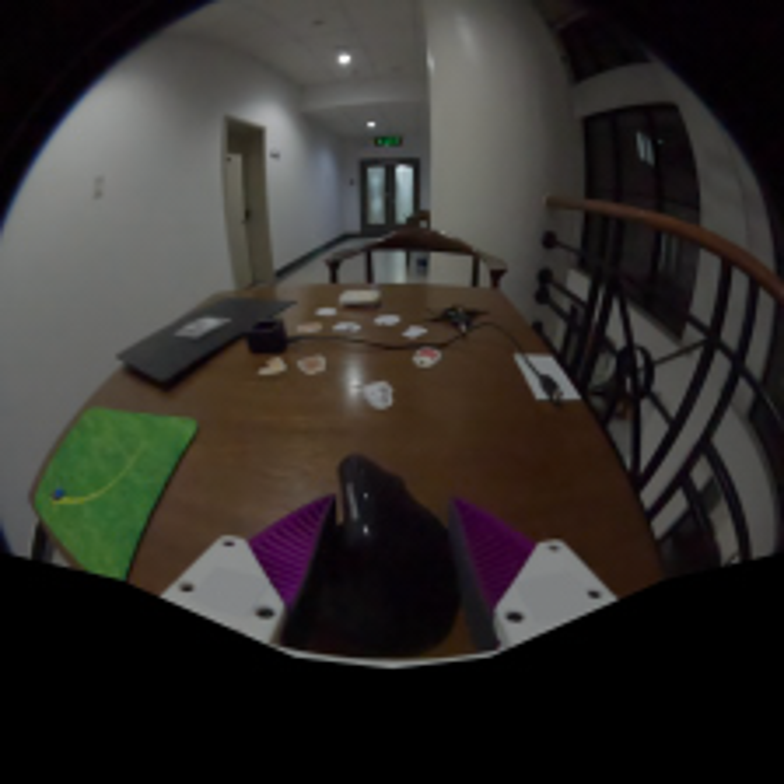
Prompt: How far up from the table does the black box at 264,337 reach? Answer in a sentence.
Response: The black box at 264,337 stands 0.035 m high.

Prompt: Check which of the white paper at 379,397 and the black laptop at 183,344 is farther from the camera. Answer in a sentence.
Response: As for the white paper at 379,397 and the black laptop at 183,344, the farther away is the black laptop.

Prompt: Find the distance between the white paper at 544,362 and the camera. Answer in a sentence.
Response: The z-distance from the camera to the white paper at 544,362 is 0.373 m.

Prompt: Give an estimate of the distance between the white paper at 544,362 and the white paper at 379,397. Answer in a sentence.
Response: The distance separating the white paper at 544,362 and the white paper at 379,397 is roughly 0.229 m.

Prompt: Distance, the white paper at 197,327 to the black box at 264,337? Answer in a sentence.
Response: The distance of the white paper at 197,327 from the black box at 264,337 is about 0.192 m.

